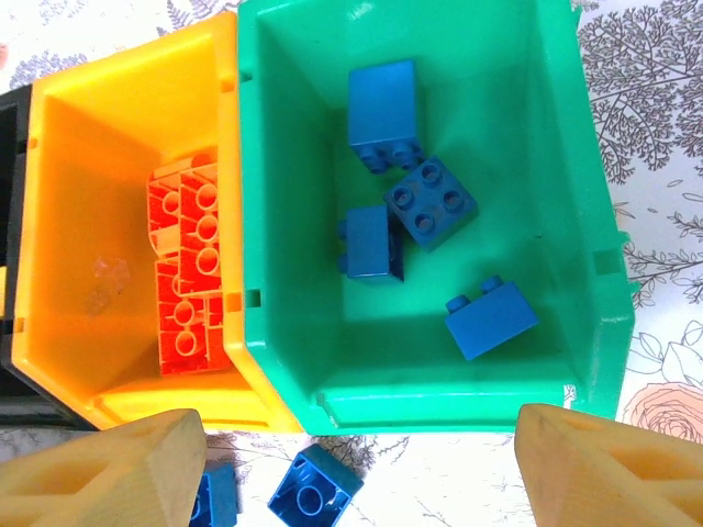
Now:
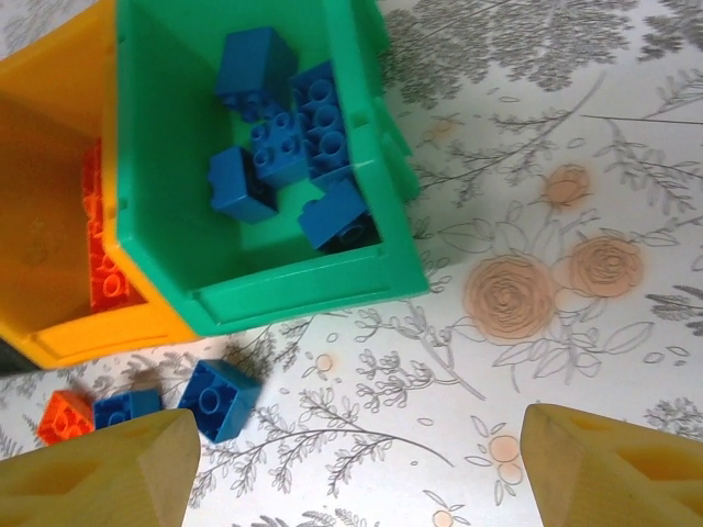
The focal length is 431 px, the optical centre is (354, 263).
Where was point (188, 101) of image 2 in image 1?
[305, 147]
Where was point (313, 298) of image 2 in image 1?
[464, 418]
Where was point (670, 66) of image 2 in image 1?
out of view
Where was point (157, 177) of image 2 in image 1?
[285, 257]
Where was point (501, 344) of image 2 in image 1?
hidden
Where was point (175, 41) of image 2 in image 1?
[294, 71]
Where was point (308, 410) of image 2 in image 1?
[418, 515]
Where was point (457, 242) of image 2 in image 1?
hidden
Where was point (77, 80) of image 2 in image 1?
[160, 98]
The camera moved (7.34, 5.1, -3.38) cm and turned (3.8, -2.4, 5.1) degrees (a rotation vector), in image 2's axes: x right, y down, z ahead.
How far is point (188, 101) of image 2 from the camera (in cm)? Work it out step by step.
Match in image 1: (305, 147)
Lens distortion: small
Without the rotation = (305, 147) rotated by (-3.8, 2.4, -5.1) degrees = (315, 181)
Shift in x = 315 - 188 = 127 px
Pixels from centre = 315 - 354 = -39 px
Depth = (focal length * move right - pixels from centre * move ahead) / shift = (431 * 7.34 - (-39) * (-3.38)) / 127 = (3163.54 - 131.82) / 127 = 3031.72 / 127 = 23.9 cm
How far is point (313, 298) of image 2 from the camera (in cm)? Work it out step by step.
Match in image 1: (464, 418)
Lens distortion: small
Without the rotation = (464, 418) rotated by (-3.8, 2.4, -5.1) degrees = (502, 442)
Shift in x = 502 - 313 = 189 px
Pixels from centre = 502 - 354 = 148 px
Depth = (focal length * move right - pixels from centre * move ahead) / shift = (431 * 7.34 - 148 * (-3.38)) / 189 = (3163.54 - (-500.24)) / 189 = 3663.78 / 189 = 19.4 cm
